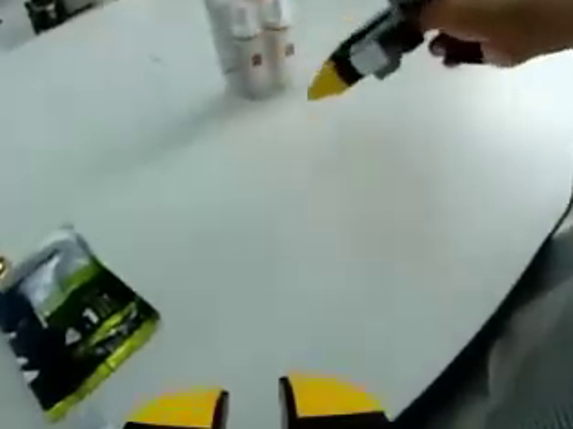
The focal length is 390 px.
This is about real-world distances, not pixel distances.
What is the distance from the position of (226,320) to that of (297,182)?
0.143 m

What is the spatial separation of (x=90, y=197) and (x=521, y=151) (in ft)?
1.487

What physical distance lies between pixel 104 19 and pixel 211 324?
2.917 feet

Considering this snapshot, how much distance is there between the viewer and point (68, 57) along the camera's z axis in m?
0.650

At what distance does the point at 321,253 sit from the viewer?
292mm

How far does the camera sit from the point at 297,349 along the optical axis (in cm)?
24.1

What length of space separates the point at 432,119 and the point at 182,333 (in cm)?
33.3

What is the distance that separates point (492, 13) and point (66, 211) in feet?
1.358

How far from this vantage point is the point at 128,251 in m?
0.304

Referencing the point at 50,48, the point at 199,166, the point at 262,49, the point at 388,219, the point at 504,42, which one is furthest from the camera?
the point at 50,48

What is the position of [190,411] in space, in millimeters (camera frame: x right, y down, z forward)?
(-23, 49, 85)

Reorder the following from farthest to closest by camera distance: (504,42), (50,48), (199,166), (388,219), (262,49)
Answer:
(50,48), (262,49), (199,166), (388,219), (504,42)

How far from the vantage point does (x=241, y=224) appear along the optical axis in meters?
0.316

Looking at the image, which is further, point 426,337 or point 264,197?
point 264,197

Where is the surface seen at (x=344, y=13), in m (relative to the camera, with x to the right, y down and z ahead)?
(0.113, -0.368, 0.640)

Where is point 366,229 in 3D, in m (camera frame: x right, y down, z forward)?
(0.064, 0.012, 0.303)

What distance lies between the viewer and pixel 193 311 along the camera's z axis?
26.4cm

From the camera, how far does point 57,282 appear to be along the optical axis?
28.1cm

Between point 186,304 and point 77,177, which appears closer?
point 186,304

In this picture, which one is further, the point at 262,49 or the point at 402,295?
the point at 262,49

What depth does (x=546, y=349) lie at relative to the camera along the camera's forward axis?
21.4 cm

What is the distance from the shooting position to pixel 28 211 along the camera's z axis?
34.8 cm

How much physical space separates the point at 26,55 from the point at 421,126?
904mm
